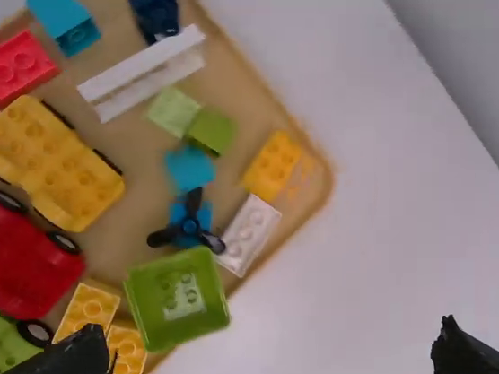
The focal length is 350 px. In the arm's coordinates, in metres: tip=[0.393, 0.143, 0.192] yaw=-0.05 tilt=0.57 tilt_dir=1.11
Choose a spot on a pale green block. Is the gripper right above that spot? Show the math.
Pale green block: pixel (174, 109)
Spot straight below the gripper: (210, 278)
Offset right in the image ~ -0.029 m
Offset up in the image ~ 0.133 m
Image right, in the arm's axes = (cos(yaw), sin(yaw)) = (cos(-0.05), sin(-0.05)) = (0.999, -0.050)
Image up, in the arm's axes = (-sin(yaw), cos(yaw)) = (0.050, 0.999)
Move = offset right * image right + offset up * image up = -0.029 * (0.999, -0.050) + 0.133 * (0.050, 0.999) = (-0.022, 0.134) m
New position = tip + move = (0.393, 0.143) + (-0.022, 0.134) = (0.371, 0.277) m
Length of the move = sqrt((-0.022)**2 + 0.134**2) = 0.136 m
Lined up (within 0.02 m)? 0.136 >= 0.02, so no
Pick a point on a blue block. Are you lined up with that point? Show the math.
Blue block: pixel (190, 168)
Spot straight below the gripper: (210, 278)
Offset right in the image ~ -0.015 m
Offset up in the image ~ 0.086 m
Image right, in the arm's axes = (cos(yaw), sin(yaw)) = (cos(-0.05), sin(-0.05)) = (0.999, -0.050)
Image up, in the arm's axes = (-sin(yaw), cos(yaw)) = (0.050, 0.999)
Move = offset right * image right + offset up * image up = -0.015 * (0.999, -0.050) + 0.086 * (0.050, 0.999) = (-0.011, 0.087) m
New position = tip + move = (0.393, 0.143) + (-0.011, 0.087) = (0.382, 0.230) m
Length of the move = sqrt((-0.011)**2 + 0.087**2) = 0.088 m
Lined up (within 0.02 m)? 0.088 >= 0.02, so no
